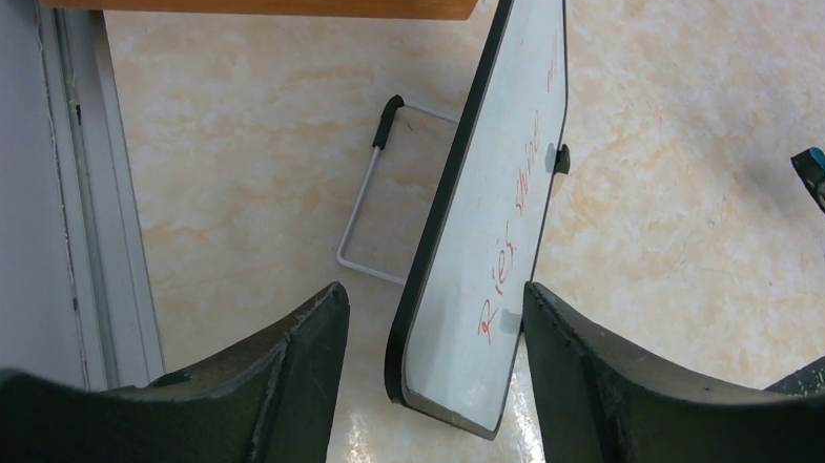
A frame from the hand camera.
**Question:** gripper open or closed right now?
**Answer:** It's open, with a wide gap between the fingers.

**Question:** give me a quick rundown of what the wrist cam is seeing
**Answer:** A white board with a black edge and red handwriting sits at an angle between two dark gripper fingers, with a thin bent metal frame sticking out beside it. Below it is a beige, marble-look floor. There's a wooden edge along the top and a grey frame or panel down the left side.

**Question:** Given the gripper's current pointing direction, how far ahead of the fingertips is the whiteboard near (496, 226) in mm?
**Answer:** 64 mm ahead.

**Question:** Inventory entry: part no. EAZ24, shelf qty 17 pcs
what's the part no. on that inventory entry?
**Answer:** EAZ24

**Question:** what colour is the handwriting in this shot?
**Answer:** Red.

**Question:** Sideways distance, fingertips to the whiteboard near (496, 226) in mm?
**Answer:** Approximately 29 mm to the right.

